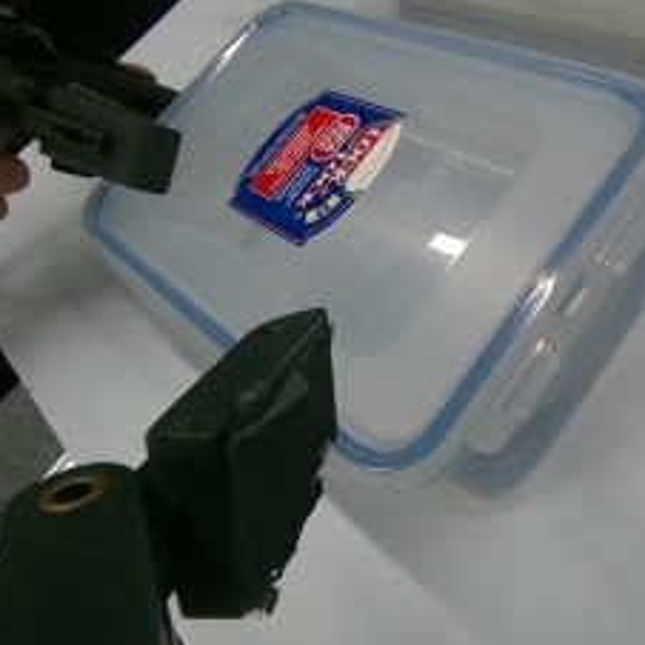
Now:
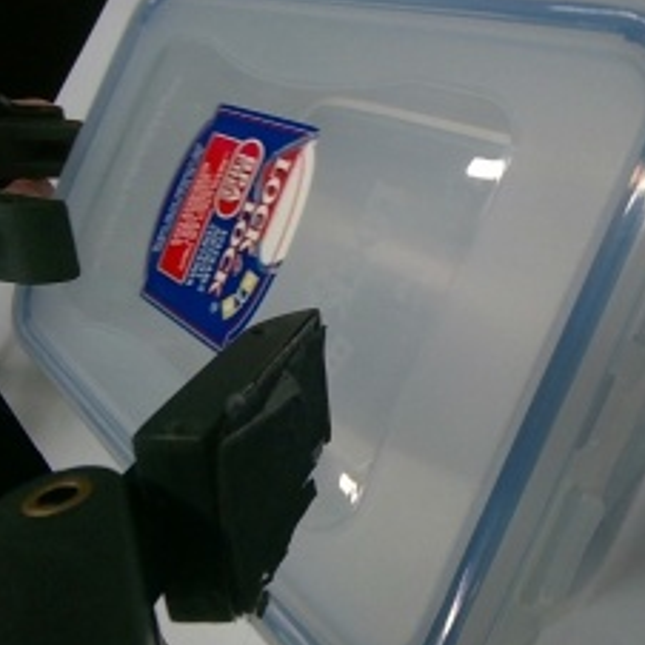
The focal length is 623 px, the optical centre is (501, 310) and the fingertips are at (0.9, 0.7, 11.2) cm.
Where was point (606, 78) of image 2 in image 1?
[606, 119]
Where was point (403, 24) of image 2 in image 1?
[466, 59]
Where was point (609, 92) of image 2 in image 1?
[606, 128]
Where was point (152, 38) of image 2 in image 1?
[266, 38]
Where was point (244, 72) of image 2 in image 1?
[346, 73]
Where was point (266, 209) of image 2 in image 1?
[356, 158]
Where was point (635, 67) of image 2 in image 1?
[625, 115]
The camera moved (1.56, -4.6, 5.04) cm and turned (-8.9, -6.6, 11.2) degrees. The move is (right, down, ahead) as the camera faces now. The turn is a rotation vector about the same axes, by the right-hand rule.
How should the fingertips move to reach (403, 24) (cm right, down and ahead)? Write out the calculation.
In image 1: (466, 59)
Lens distortion: small
Corrected for the turn = (466, 59) rotated by (8.9, 6.6, -11.2) degrees = (476, -54)
Shift in y = -54 - 24 = -78 px
Pixels from centre = -54 - 310 = -364 px
Depth = (focal length * move down - pixels from centre * move ahead) / shift = (623 * (-4.6) - (-364) * 5.04) / (-78) = (-2865.8 - (-1834.56)) / (-78) = -1031.24 / (-78) = 13.2 cm
Right of the camera = (x - centre x) * depth / focal length = (403 - 501) * 13.2 / 623 = -2.1 cm
Down from the camera = (y - centre y) * depth / focal length = (24 - 310) * 13.2 / 623 = -6.1 cm
Offset = (right, down, depth) - fingertips = (-2.1, -6.1, 13.2) - (0.9, 0.7, 11.2) = (-3.0, -6.8, 2.0) cm
Would closing now pinch that exact spot? no
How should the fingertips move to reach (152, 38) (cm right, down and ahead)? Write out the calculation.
In image 1: (266, 38)
Lens distortion: small
Corrected for the turn = (266, 38) rotated by (8.9, 6.6, -11.2) degrees = (271, -24)
Shift in x = 271 - 152 = 119 px
Pixels from centre = 271 - 501 = -230 px
Depth = (focal length * move right - pixels from centre * move ahead) / shift = (623 * 1.56 - (-230) * 5.04) / 119 = (971.88 - (-1159.2)) / 119 = 2131.08 / 119 = 17.9 cm
Right of the camera = (x - centre x) * depth / focal length = (152 - 501) * 17.9 / 623 = -10.0 cm
Down from the camera = (y - centre y) * depth / focal length = (38 - 310) * 17.9 / 623 = -7.8 cm
Offset = (right, down, depth) - fingertips = (-10.0, -7.8, 17.9) - (0.9, 0.7, 11.2) = (-10.9, -8.5, 6.7) cm
Would closing now pinch that exact spot? no
